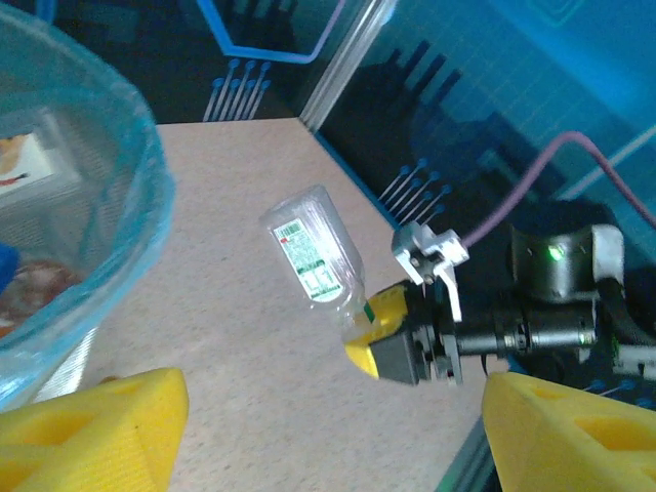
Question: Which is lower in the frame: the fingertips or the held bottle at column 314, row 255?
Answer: The fingertips.

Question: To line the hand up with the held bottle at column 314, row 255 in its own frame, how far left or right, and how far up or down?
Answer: 0.7 inches to the left, 3.7 inches down.

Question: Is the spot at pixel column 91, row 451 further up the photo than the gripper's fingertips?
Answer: No.

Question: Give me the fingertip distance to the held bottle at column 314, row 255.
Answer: 10.2 inches.

